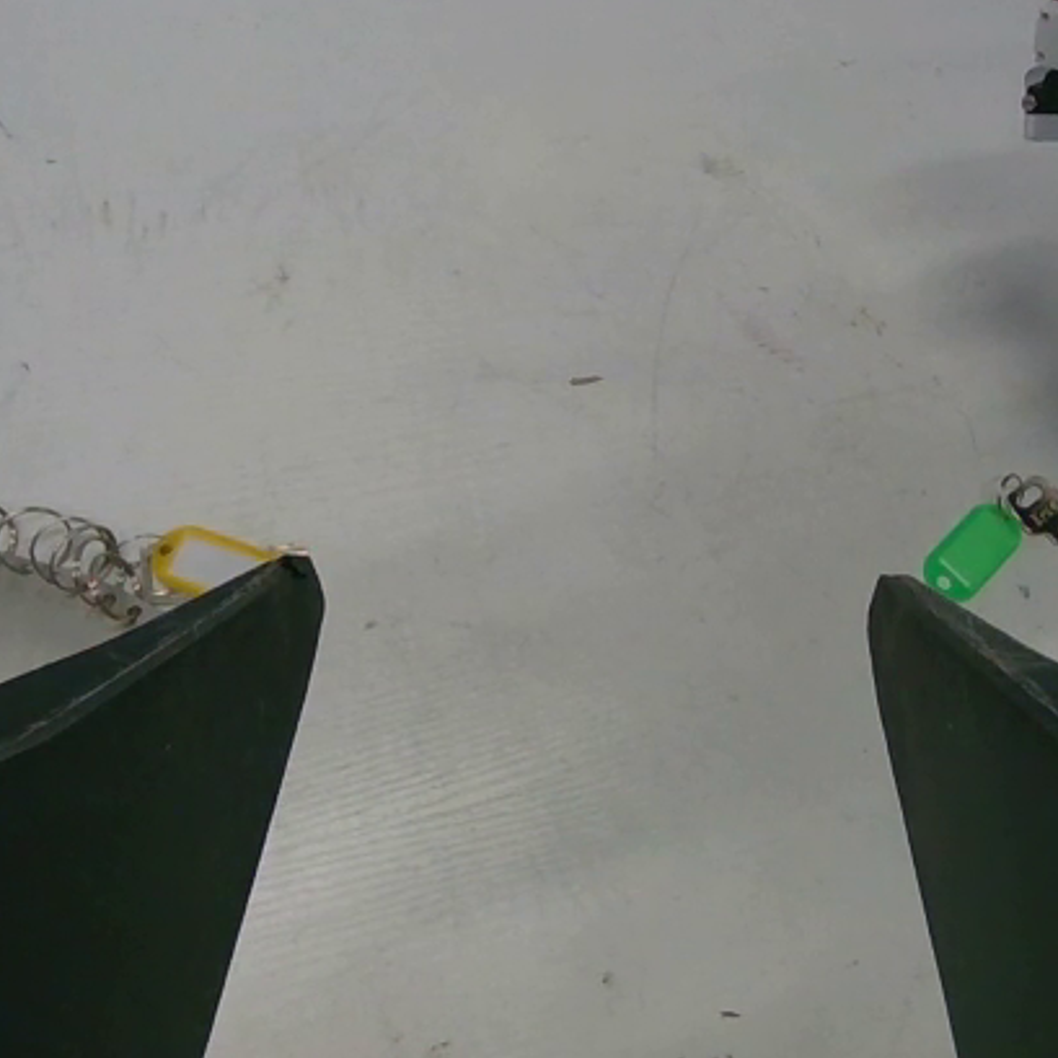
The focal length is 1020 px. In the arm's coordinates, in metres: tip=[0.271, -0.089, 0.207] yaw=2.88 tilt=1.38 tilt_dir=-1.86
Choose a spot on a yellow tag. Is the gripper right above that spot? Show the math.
Yellow tag: pixel (203, 552)
Where the gripper would land: (511, 815)
Offset right in the picture ≈ -0.109 m
Offset up in the picture ≈ 0.078 m
Picture right, in the arm's axes = (cos(yaw), sin(yaw)) = (cos(2.88), sin(2.88)) = (-0.966, 0.259)
Picture up, in the arm's axes = (-sin(yaw), cos(yaw)) = (-0.259, -0.966)
Move = offset right * picture right + offset up * picture up = -0.109 * (-0.966, 0.259) + 0.078 * (-0.259, -0.966) = (0.085, -0.104) m
New position = tip + move = (0.271, -0.089) + (0.085, -0.104) = (0.356, -0.193) m
Distance to move = sqrt(0.085^2 + (-0.104)^2) = 0.134 m
Lined up (within 0.02 m)? 0.134 >= 0.02, so no
